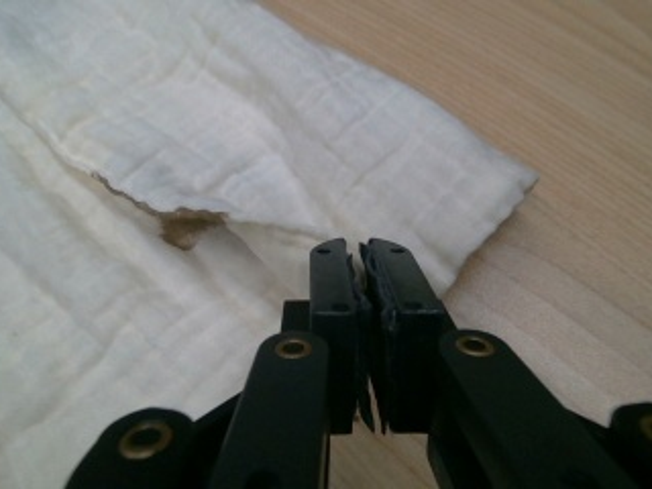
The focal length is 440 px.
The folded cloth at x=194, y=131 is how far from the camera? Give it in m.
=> 0.15 m.
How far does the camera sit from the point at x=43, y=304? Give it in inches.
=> 5 in.
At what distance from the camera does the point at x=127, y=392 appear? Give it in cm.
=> 12 cm.
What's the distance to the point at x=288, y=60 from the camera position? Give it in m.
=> 0.16 m.
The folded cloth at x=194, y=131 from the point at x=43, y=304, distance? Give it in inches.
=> 3 in.
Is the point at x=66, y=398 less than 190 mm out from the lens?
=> Yes.
